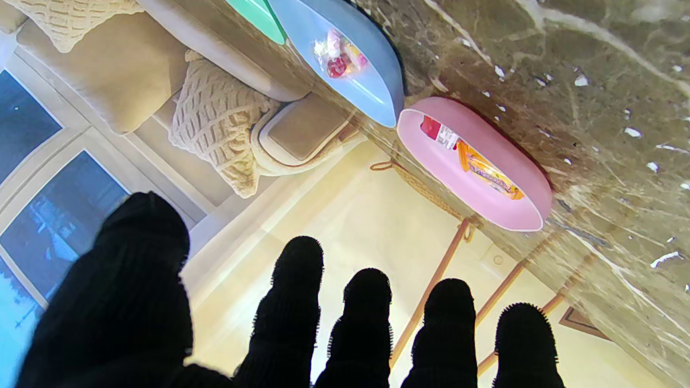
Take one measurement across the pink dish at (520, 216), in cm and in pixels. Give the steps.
Physical size ≈ 12.4 cm
Edges: (412, 106), (544, 222)
Size in the image = sqrt((544 - 412)^2 + (222 - 106)^2) = 176 px
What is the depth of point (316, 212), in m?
0.60
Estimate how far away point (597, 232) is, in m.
0.25
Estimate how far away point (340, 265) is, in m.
0.60
